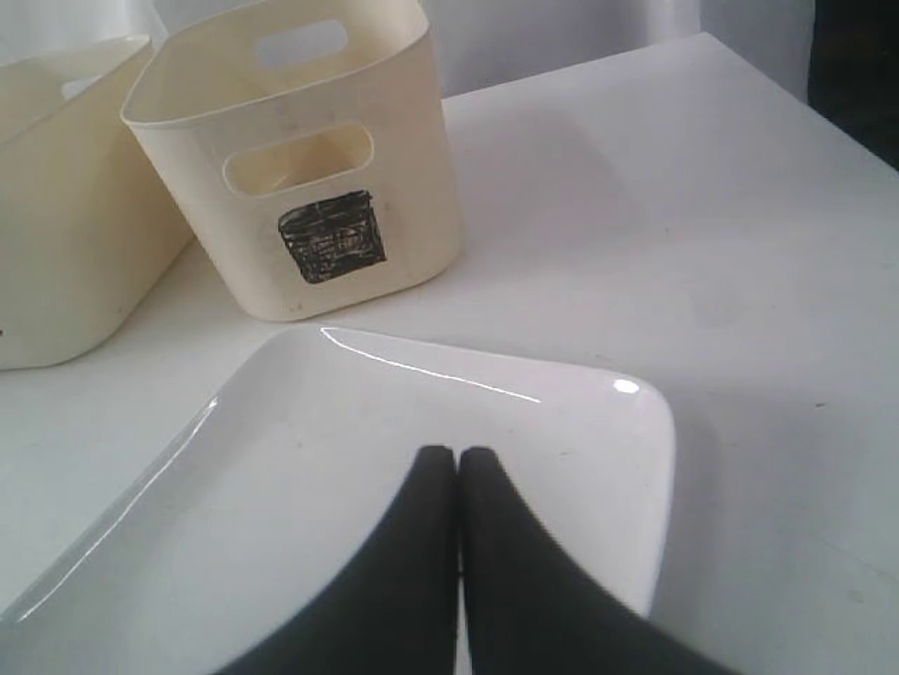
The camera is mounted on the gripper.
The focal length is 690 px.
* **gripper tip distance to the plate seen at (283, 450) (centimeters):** 26.7
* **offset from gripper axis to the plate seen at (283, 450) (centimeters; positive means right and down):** -8.5, 12.7
